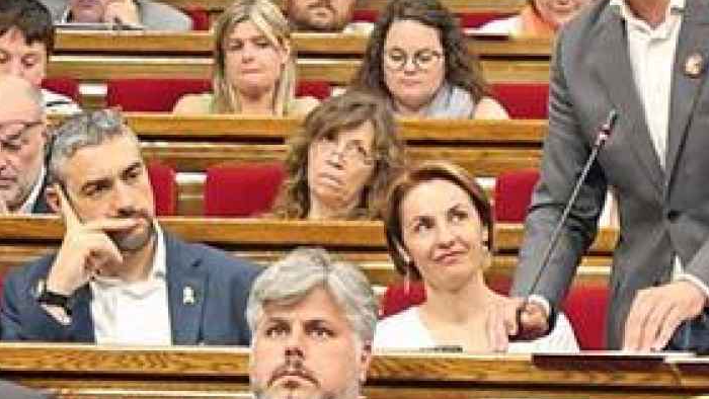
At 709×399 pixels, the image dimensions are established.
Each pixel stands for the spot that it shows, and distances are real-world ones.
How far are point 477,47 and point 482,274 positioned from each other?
19.4 ft

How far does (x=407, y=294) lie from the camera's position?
11.6m

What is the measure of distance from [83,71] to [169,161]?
2596mm

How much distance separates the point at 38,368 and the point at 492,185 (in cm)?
416

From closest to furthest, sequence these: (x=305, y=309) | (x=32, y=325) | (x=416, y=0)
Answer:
(x=305, y=309)
(x=32, y=325)
(x=416, y=0)

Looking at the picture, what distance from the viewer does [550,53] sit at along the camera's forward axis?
1728 cm

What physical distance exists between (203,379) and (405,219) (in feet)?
3.27

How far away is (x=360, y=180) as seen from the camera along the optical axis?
12.9 m

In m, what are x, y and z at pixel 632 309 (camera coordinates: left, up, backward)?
(-0.37, -0.15, -9.45)

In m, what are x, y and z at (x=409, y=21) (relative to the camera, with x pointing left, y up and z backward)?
(-0.12, 0.38, -15.27)

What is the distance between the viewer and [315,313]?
920 cm

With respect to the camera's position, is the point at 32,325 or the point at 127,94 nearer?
the point at 32,325

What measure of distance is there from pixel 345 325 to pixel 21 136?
4624mm

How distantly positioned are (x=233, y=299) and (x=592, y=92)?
1.99m

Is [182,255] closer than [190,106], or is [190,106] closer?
[182,255]

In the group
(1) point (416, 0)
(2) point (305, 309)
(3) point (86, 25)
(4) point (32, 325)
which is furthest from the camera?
(3) point (86, 25)

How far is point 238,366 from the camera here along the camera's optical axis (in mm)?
9863

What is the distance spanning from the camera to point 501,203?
13.8m

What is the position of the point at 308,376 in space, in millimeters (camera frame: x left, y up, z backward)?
(60, -229, -9165)

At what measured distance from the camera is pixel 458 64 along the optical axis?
15.5 meters

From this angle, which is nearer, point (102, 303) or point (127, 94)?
point (102, 303)

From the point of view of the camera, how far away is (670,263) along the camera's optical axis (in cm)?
973

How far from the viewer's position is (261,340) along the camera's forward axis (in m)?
9.27
